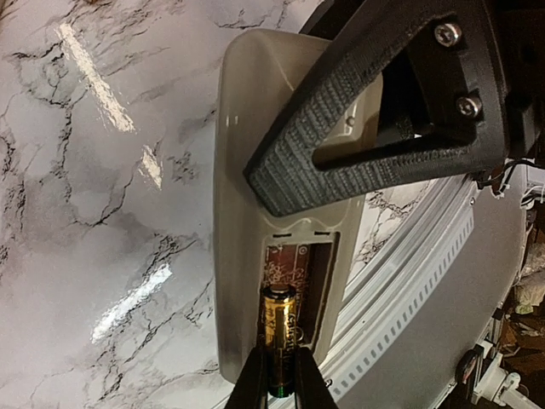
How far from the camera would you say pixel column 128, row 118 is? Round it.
around 12 cm
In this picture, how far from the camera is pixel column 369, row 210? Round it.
around 22 cm
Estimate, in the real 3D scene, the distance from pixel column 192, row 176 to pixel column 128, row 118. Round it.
around 5 cm
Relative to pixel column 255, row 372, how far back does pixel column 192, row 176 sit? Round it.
around 7 cm
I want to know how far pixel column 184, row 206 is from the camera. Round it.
around 15 cm
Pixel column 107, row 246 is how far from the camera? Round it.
around 13 cm
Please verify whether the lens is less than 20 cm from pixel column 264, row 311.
yep
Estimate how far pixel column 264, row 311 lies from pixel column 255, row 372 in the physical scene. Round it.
around 2 cm
